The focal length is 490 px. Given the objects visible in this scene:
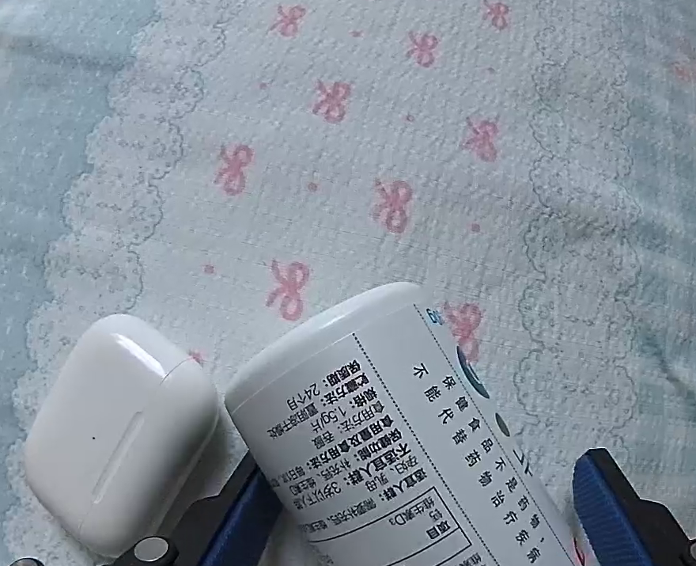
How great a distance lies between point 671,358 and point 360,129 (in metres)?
0.107

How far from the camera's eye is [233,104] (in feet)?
0.417

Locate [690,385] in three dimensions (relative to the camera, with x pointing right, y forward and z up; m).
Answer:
(0.095, 0.110, -0.028)

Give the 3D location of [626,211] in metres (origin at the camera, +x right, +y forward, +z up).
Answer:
(0.081, 0.126, 0.023)

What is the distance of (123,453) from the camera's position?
0.093 m

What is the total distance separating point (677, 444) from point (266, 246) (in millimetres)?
121

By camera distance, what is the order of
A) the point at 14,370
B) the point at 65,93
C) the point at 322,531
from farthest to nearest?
1. the point at 65,93
2. the point at 14,370
3. the point at 322,531

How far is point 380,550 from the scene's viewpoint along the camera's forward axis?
6.8 cm

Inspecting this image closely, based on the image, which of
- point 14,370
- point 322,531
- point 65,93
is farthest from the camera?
point 65,93

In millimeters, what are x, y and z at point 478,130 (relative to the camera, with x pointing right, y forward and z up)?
(35, 130, 44)

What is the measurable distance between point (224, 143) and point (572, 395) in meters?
0.110

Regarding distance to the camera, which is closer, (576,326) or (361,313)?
(361,313)

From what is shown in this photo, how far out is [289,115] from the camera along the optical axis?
0.417ft

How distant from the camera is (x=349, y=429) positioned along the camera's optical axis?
7.1 centimetres

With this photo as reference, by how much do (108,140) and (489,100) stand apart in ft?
0.361

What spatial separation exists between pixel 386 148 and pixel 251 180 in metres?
0.036

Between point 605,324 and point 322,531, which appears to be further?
point 605,324

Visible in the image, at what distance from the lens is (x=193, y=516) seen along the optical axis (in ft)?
0.268

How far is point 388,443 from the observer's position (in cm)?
7.0

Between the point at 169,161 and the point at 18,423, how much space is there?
0.077 m

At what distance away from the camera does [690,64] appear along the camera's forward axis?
153 millimetres

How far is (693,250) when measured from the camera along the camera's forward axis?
124mm
